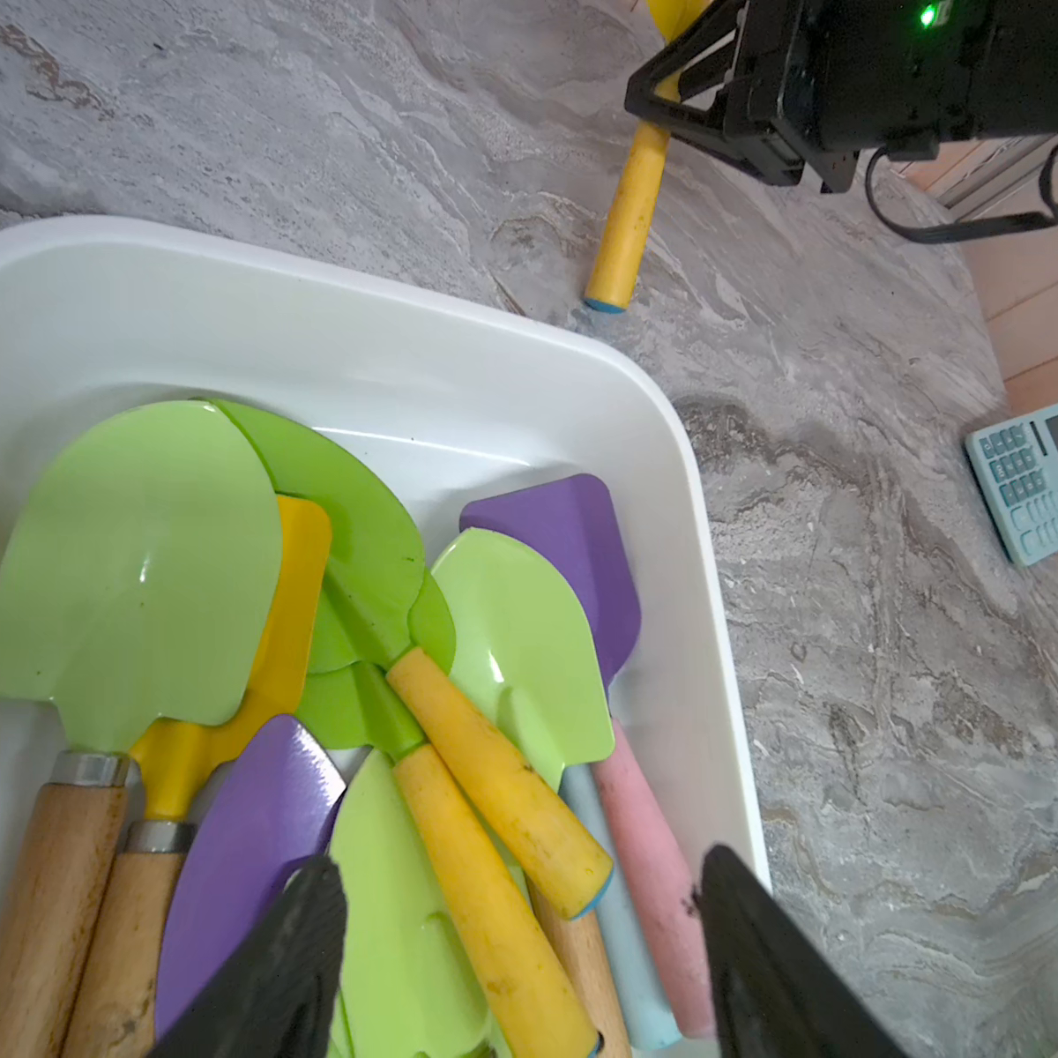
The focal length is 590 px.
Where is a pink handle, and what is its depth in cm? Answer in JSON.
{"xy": [651, 857], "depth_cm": 21.5}
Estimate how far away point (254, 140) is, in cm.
26.0
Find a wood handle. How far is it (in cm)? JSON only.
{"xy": [34, 964], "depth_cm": 14.8}
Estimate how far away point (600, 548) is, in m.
0.264
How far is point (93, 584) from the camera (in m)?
0.169
